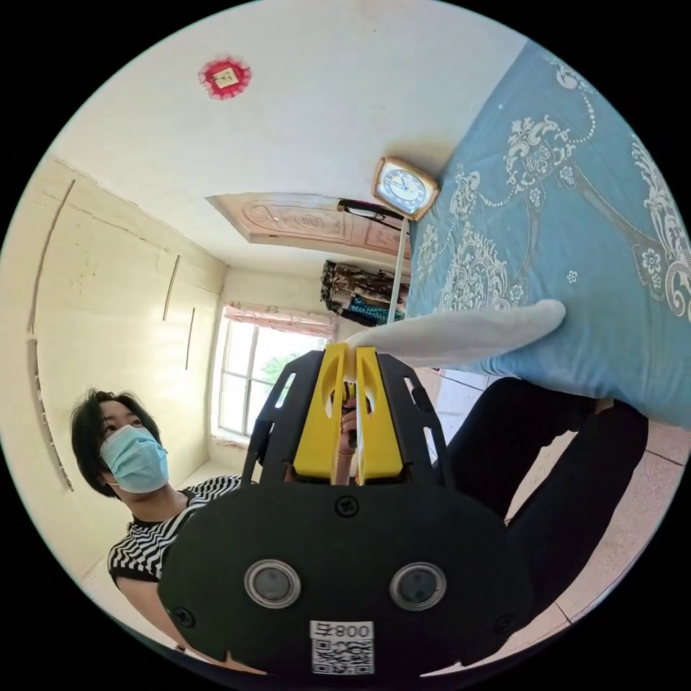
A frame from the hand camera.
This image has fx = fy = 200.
- Camera distance of pixel x=238, y=254?
- 2.85 m.
- From the camera's point of view, which is nearer: pixel x=329, y=309 or pixel x=296, y=214?
- Pixel x=296, y=214.
- camera to pixel x=178, y=318 distance pls
- 2.52 m.
- How far back is pixel x=196, y=408 relative to pixel x=185, y=250, as seen by the camera?
- 1.09 m.
- Need depth of pixel x=183, y=256 from the camera.
- 2.25 m.
